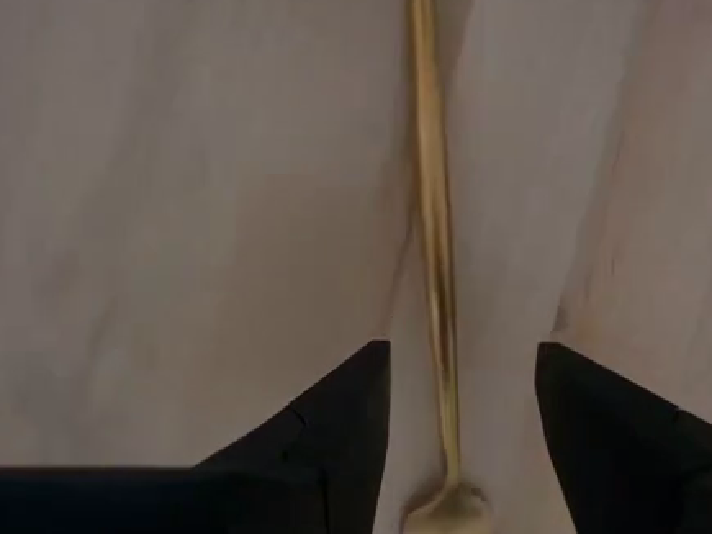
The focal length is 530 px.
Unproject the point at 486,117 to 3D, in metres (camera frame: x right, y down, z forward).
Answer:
(0.036, -0.041, 0.143)

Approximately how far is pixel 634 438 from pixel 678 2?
5.58 inches

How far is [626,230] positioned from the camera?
150 millimetres

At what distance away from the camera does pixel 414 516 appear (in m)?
0.15

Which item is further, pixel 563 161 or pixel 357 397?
pixel 563 161

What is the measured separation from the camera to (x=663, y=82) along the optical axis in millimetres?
147

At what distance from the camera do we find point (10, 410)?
0.14 metres

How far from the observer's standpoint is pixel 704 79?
0.15 metres

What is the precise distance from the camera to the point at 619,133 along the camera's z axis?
14.7 cm

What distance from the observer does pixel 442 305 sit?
0.14 metres

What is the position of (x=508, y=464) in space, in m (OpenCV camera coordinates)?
(0.045, 0.059, 0.153)

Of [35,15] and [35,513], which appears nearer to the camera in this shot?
[35,513]

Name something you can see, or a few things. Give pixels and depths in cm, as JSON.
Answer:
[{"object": "gold fork", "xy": [431, 223], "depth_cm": 14.2}]

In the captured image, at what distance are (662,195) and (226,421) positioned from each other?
0.14 metres

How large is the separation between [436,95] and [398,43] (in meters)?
0.02

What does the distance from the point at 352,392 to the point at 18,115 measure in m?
0.11

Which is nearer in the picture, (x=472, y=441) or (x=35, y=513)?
(x=35, y=513)

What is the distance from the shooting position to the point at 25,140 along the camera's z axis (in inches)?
5.25
